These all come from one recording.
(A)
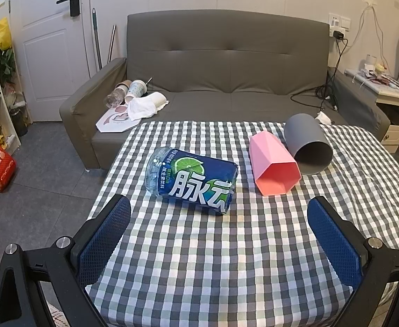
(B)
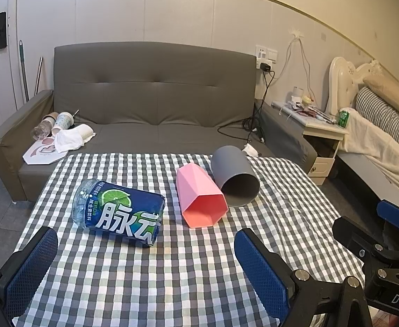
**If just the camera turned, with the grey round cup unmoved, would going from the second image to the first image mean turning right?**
no

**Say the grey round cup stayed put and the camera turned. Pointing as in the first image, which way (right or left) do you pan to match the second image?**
right

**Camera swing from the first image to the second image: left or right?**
right

